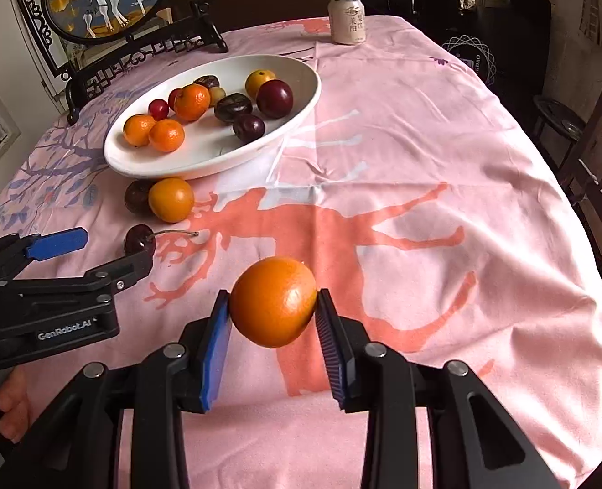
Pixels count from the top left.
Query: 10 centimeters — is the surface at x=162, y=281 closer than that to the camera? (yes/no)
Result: No
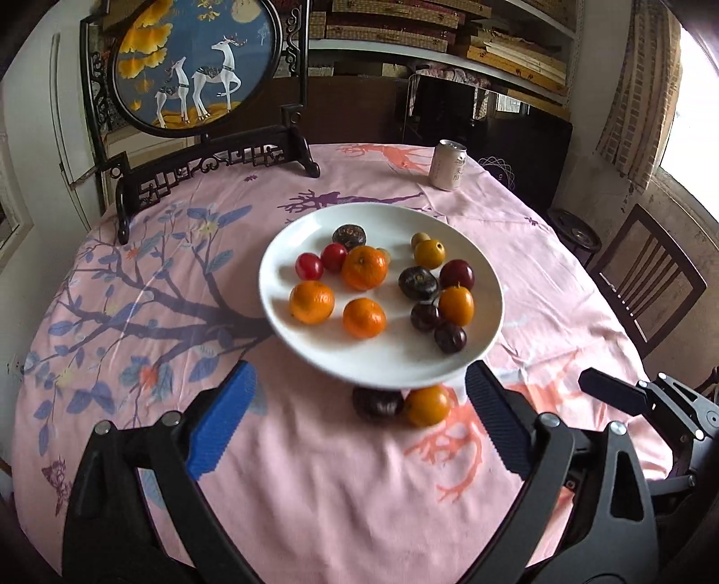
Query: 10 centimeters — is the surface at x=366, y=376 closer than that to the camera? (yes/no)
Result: No
